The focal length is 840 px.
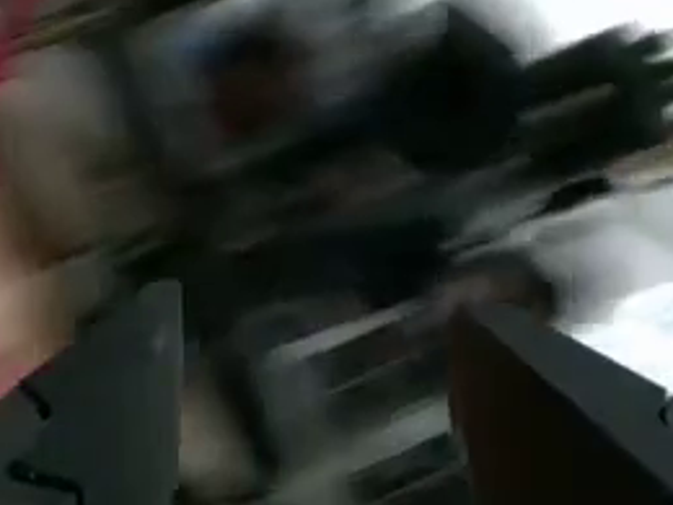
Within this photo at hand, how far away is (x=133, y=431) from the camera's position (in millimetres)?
73

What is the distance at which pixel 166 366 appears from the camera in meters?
0.086

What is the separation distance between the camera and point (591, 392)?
8.1 centimetres

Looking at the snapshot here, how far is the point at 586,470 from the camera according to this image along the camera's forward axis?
7.9 cm

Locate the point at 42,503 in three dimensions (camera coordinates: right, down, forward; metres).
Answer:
(-0.019, 0.016, 0.053)

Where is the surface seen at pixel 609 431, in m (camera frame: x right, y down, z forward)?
(0.023, 0.015, 0.075)

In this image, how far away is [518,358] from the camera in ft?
0.296

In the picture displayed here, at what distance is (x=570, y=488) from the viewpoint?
0.267ft

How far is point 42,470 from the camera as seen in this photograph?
60mm

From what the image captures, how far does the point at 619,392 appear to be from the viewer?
0.081m

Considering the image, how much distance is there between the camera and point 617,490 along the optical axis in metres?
0.075

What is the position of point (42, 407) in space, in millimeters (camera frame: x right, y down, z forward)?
(-25, 13, 69)
